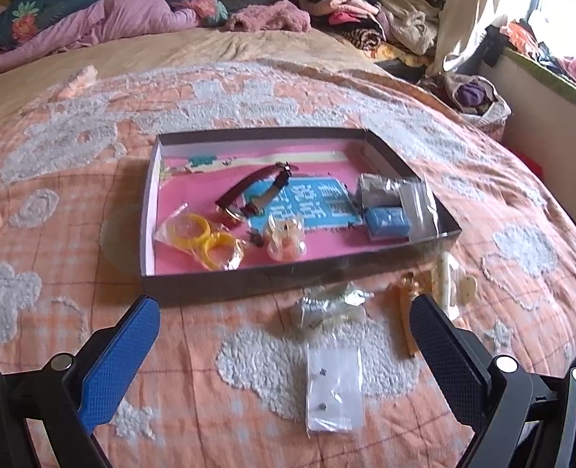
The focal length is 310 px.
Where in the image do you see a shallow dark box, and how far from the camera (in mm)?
[262,278], 234 mm

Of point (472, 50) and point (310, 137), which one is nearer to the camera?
point (310, 137)

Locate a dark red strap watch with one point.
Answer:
(255,190)

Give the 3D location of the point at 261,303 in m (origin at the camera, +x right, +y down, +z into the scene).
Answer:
(-0.022, 0.057, 0.247)

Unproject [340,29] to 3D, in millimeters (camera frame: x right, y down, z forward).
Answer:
(295, -1108, 1413)

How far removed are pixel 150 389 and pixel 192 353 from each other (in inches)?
1.68

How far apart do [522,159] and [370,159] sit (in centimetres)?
153.3

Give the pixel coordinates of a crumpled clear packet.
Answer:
(328, 308)

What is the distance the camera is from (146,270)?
0.218m

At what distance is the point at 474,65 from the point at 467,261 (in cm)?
186.3

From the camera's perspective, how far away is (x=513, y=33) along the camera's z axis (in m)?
1.237

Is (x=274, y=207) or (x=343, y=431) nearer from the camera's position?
(x=343, y=431)

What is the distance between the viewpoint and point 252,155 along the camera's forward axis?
1.309ft

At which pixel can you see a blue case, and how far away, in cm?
(386,223), 29.5 cm

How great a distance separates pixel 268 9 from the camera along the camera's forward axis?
1234 millimetres

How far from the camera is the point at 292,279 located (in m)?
0.247

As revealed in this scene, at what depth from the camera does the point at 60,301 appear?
209 mm

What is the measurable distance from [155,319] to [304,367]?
0.144 m

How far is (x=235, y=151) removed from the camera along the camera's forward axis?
1.295 ft

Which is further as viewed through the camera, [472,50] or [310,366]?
[472,50]

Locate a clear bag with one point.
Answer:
(332, 388)

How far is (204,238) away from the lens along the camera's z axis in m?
0.266
